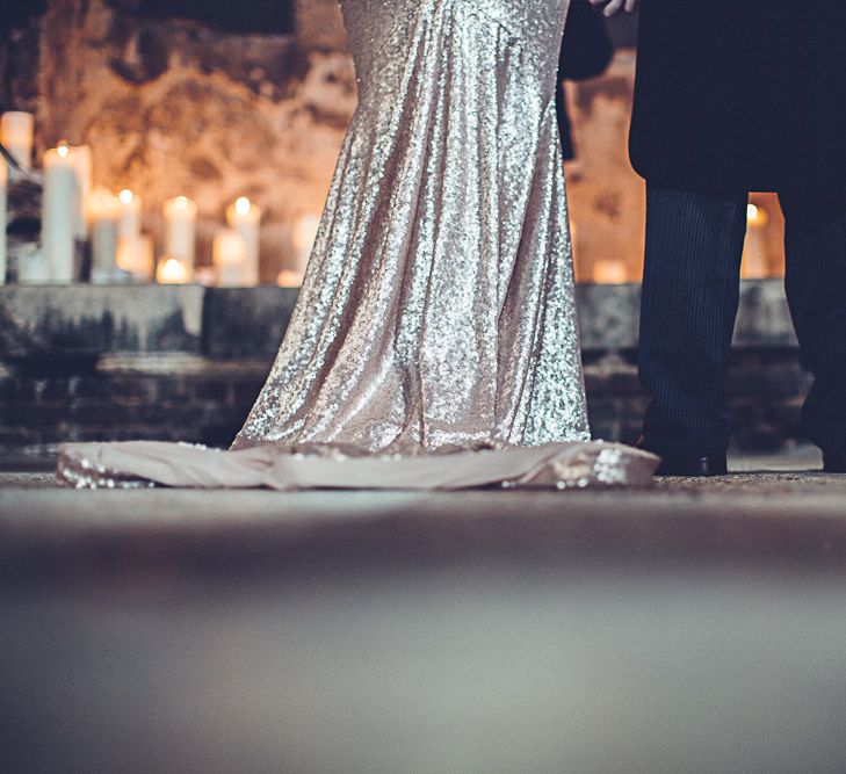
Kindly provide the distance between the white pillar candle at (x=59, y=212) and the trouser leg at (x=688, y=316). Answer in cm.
152.9
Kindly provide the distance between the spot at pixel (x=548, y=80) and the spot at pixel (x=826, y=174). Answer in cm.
48.0
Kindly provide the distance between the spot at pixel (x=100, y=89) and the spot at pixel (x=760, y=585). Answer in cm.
293.0
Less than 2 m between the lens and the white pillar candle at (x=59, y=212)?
nope
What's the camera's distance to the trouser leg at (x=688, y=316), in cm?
268.6
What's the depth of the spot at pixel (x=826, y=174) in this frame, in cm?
268.6
